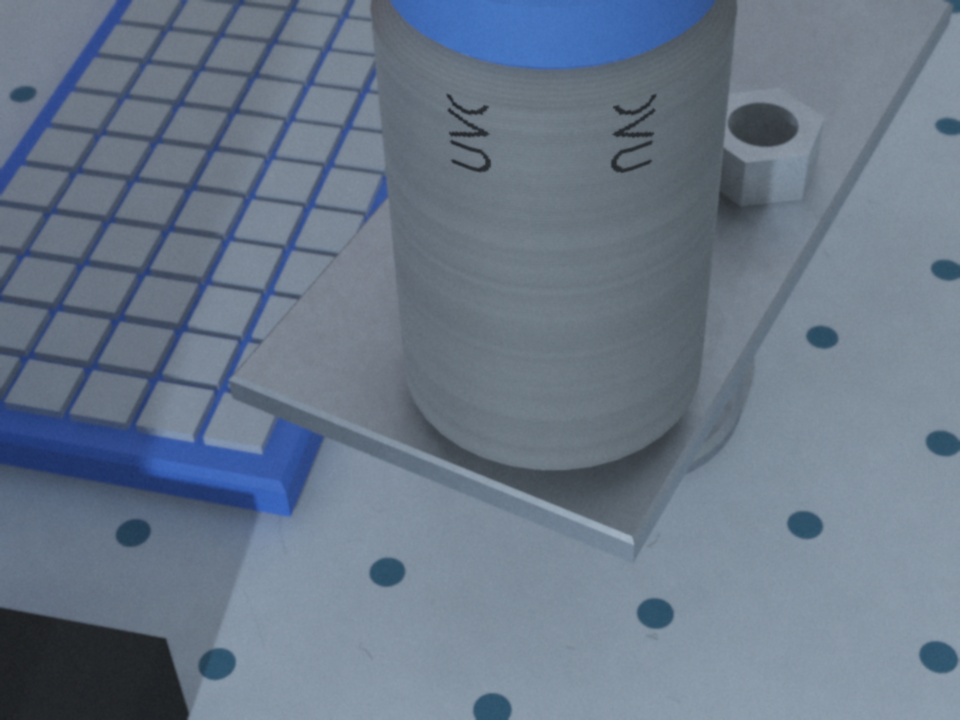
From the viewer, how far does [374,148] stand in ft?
1.658

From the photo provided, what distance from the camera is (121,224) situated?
489 millimetres

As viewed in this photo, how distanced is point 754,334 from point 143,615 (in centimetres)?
16.9

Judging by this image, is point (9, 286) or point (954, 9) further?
point (954, 9)

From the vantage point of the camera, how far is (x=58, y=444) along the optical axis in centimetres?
43.1

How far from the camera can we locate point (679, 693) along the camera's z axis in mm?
389

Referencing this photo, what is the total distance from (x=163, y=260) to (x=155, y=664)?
150mm

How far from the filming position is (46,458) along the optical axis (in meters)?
0.434

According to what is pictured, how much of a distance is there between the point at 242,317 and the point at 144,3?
162 millimetres

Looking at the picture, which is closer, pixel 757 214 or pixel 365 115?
pixel 757 214

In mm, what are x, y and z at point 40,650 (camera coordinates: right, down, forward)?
(-98, 65, 362)

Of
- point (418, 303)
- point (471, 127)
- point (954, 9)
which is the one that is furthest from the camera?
point (954, 9)

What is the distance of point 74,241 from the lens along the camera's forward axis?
18.90 inches

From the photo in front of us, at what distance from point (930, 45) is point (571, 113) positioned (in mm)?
203

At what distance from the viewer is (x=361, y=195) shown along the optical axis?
490 mm

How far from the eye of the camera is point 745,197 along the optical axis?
38.1 centimetres

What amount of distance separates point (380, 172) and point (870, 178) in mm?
154

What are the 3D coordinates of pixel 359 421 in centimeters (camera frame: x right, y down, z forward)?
(-2.5, 1.3, 34.1)

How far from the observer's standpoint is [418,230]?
292 mm

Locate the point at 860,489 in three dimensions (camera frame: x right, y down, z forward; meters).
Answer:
(0.100, 0.034, 0.429)

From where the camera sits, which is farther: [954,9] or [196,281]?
[954,9]

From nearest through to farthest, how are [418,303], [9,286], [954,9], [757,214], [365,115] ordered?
[418,303] < [757,214] < [9,286] < [365,115] < [954,9]

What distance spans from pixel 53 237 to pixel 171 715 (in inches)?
6.62
